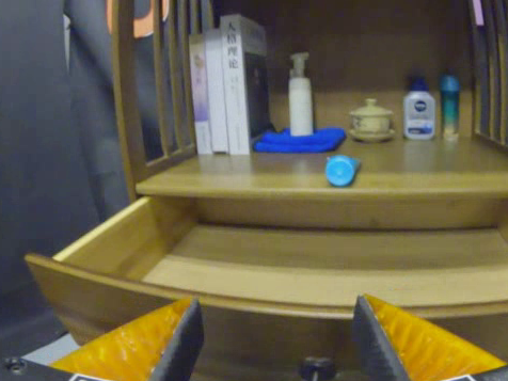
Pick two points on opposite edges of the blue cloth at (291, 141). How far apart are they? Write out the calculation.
Real size ≈ 15.6 cm
Endpoints: (253, 144), (343, 138)
Size in pixels = √((343 - 253)² + (144 - 138)²) = 90 px
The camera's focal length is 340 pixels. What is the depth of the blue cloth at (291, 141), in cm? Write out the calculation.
Depth = focal length · real size / size in pixels = 340 · 15.6 / 90 = 58.9 cm
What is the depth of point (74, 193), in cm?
109.2
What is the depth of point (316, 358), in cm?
19.8
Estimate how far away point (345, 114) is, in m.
0.69
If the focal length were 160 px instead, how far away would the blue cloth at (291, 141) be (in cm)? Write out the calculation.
Depth = focal length · real size / size in pixels = 160 · 15.6 / 90 = 27.7 cm
